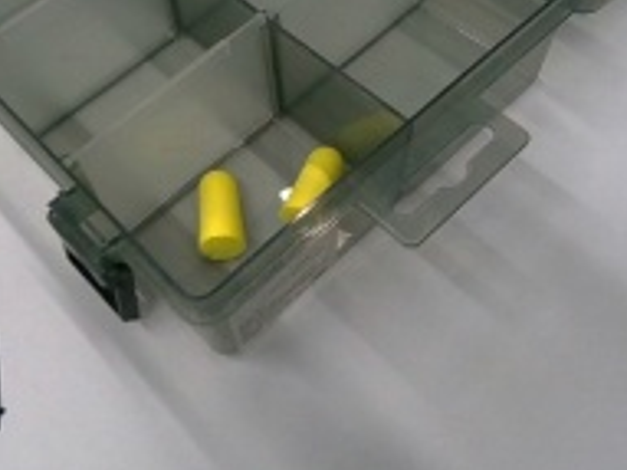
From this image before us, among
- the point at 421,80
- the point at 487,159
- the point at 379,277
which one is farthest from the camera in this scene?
the point at 421,80

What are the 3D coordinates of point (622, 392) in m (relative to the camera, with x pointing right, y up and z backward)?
(0.073, -0.037, -0.174)

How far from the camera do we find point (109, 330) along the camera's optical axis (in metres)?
0.186

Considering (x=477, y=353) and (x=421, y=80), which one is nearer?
(x=477, y=353)

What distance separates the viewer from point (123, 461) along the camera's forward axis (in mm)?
170

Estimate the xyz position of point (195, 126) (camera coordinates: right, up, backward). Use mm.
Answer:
(-31, 29, -187)

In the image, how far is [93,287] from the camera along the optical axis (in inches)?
7.56

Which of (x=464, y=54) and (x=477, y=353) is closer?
(x=477, y=353)

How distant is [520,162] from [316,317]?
0.074 m

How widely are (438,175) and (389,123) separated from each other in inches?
0.66

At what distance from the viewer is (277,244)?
0.491 ft

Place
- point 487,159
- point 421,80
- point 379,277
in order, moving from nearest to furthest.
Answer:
point 487,159, point 379,277, point 421,80

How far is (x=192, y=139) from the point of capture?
19.0cm

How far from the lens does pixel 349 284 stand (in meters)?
0.190

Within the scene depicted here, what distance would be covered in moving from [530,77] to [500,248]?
0.170 ft

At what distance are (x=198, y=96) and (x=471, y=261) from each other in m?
0.083

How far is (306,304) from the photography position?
0.615 feet

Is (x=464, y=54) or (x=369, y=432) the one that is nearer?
(x=369, y=432)

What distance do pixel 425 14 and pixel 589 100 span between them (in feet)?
0.188

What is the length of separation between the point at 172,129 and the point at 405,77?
7.8cm

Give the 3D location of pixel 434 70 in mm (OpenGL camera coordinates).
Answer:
(37, 50, -221)

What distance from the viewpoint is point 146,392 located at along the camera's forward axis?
0.583 feet

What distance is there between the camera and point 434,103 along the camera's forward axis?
0.165 meters
